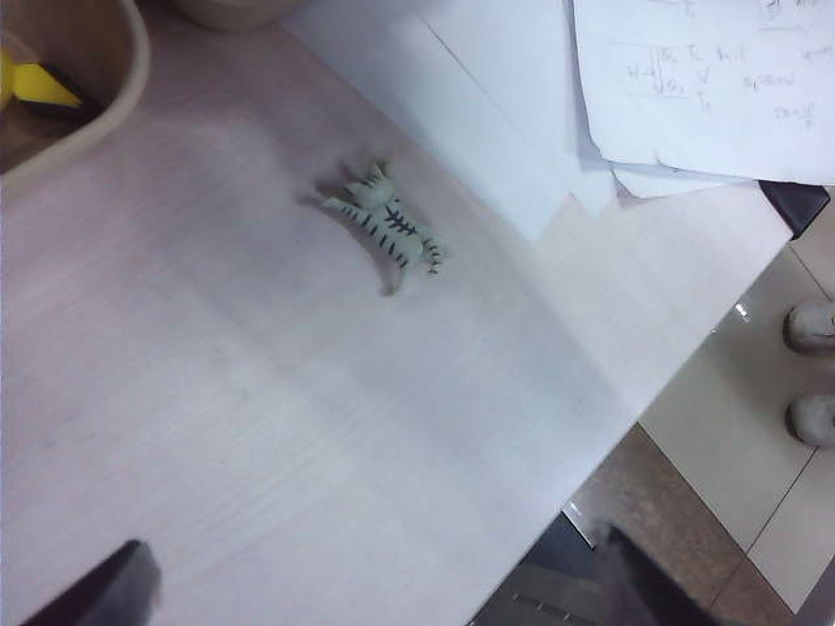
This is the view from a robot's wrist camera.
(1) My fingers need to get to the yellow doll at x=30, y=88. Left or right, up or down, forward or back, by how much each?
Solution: 139 mm left; 47 mm up; 165 mm forward
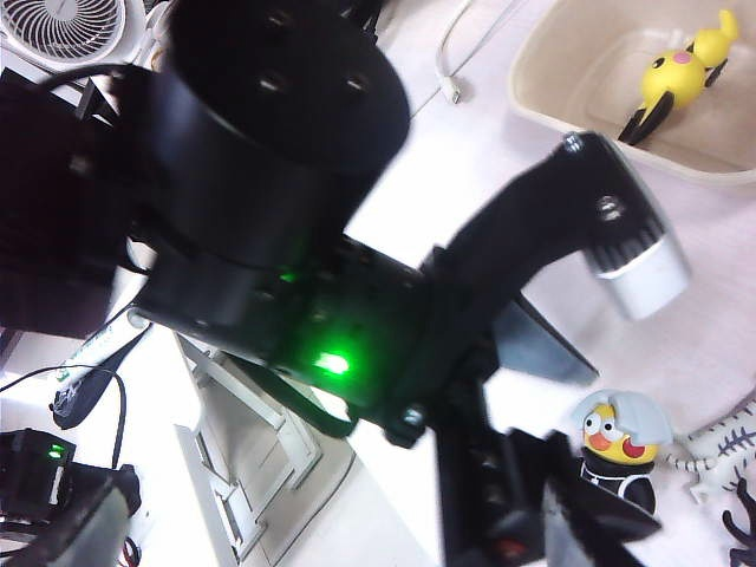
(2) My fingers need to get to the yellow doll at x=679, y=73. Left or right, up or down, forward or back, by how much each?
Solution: 158 mm right; 27 mm up; 239 mm forward
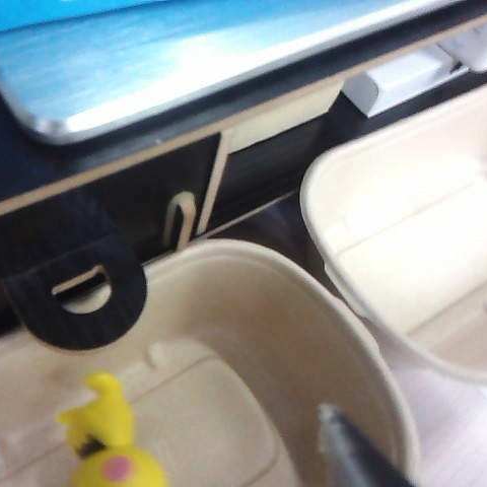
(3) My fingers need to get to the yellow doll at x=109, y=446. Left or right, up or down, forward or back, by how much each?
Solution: 21 mm left; 52 mm down; 35 mm forward
